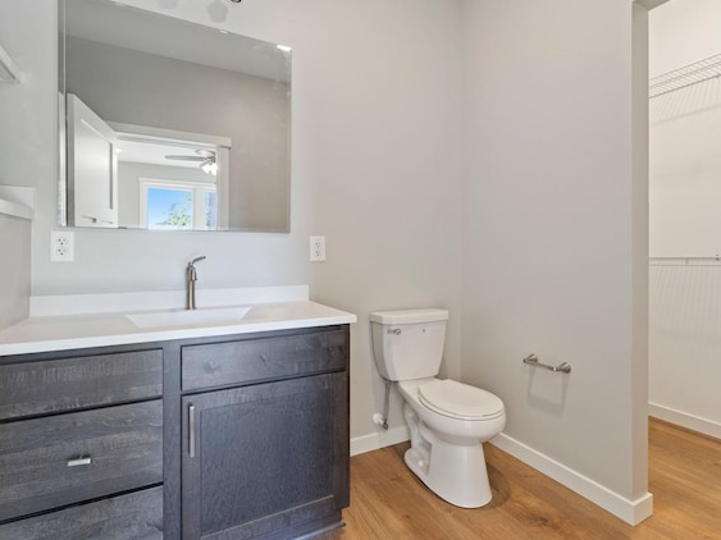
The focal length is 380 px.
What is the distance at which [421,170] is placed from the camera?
2205 mm

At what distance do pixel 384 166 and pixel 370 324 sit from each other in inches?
34.0

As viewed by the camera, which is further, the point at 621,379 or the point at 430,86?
the point at 430,86

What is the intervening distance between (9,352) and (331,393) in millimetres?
916

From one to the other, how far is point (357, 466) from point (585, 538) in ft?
3.30

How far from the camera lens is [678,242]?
7.77 feet

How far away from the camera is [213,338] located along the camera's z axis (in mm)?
1203

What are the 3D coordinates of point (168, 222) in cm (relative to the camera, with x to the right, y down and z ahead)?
(-81, -20, 163)

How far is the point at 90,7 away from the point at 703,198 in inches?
128

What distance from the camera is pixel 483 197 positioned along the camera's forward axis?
219cm

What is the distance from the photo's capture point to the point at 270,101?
1.83 meters

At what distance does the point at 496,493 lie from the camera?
1.71m

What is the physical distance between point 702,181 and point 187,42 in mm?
2895

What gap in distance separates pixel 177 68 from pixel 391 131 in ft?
3.49

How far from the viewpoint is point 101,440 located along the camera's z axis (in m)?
1.07

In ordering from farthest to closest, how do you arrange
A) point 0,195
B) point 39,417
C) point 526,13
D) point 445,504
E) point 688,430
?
point 688,430 → point 526,13 → point 445,504 → point 0,195 → point 39,417

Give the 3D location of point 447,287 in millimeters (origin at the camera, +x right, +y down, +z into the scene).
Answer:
(534, 106, 2316)

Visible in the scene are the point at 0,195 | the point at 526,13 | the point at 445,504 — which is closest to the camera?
the point at 0,195

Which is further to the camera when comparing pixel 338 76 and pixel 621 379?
pixel 338 76

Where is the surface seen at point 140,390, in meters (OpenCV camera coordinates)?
(-0.64, 0.35, 1.11)

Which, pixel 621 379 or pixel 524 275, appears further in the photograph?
pixel 524 275

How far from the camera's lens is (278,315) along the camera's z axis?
1.45m

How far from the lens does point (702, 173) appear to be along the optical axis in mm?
2245
